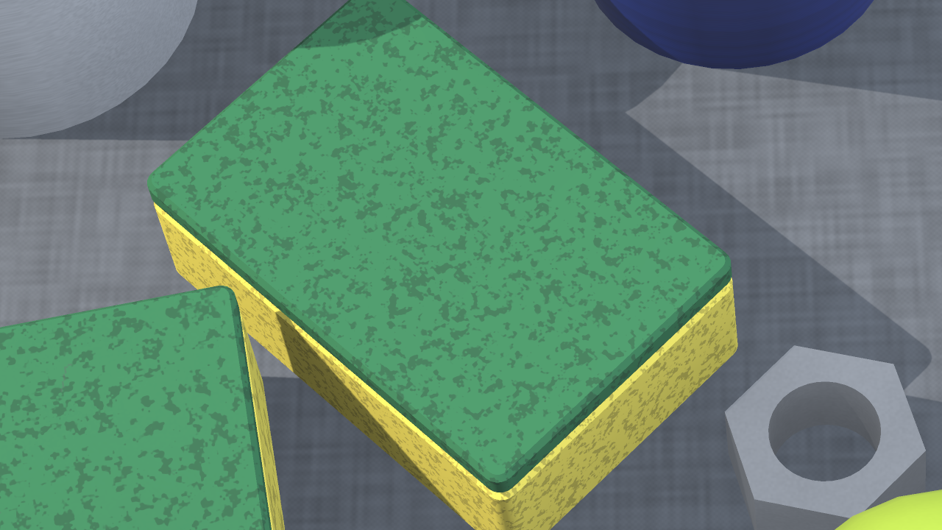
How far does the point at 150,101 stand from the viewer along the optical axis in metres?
0.734

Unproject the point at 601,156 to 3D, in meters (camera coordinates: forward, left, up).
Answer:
(0.678, -0.024, 0.020)

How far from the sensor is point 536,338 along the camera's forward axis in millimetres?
660

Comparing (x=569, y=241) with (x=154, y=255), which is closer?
(x=569, y=241)

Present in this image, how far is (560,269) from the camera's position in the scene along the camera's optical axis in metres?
0.666

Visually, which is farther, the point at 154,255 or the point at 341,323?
the point at 154,255

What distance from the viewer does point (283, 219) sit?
67.7cm

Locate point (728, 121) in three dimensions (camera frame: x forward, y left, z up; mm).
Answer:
(718, -50, 28)

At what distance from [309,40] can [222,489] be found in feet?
0.316

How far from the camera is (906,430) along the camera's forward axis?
66.1cm

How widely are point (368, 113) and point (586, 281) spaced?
0.056m

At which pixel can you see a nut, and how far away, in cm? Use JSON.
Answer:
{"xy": [815, 402], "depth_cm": 67.5}

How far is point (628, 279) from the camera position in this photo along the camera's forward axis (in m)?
0.664

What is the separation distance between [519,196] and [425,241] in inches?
0.76

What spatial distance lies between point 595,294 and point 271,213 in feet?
0.206

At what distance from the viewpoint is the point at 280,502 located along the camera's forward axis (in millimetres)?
682

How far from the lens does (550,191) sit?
0.675m
